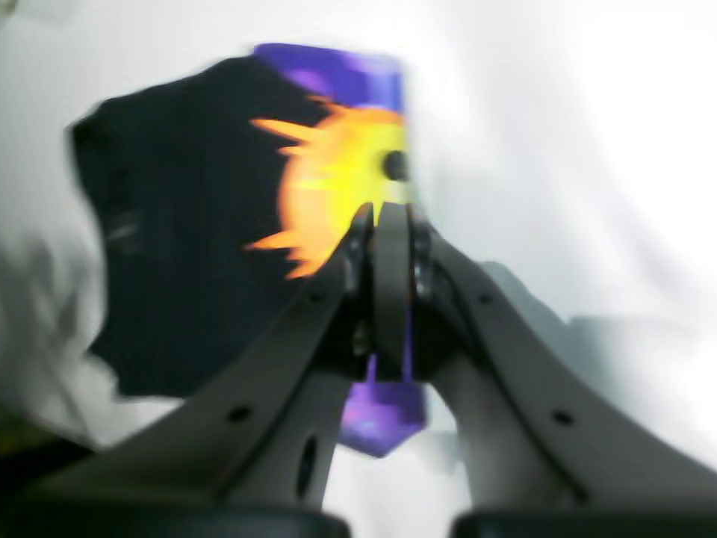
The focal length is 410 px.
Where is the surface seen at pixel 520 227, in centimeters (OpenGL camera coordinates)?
(7.2, 1.9, -17.7)

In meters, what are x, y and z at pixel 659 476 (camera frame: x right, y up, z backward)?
(0.036, -0.025, -0.046)

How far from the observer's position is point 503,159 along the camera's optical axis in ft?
0.58

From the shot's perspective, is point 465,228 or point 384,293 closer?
point 384,293

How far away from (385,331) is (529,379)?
35mm

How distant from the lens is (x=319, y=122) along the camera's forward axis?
0.21 metres

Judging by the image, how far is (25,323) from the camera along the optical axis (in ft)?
1.80

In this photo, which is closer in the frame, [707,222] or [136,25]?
[707,222]

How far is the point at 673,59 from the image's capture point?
0.453 feet

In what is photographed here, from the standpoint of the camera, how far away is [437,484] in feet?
0.69

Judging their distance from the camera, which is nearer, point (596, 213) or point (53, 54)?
point (596, 213)

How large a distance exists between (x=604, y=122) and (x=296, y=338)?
150mm

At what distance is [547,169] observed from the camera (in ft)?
0.55

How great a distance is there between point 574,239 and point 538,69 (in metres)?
0.07

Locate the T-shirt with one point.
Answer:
(180, 225)

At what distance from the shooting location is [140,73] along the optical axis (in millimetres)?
340

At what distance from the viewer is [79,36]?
0.39 meters

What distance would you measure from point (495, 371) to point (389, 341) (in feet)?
0.10
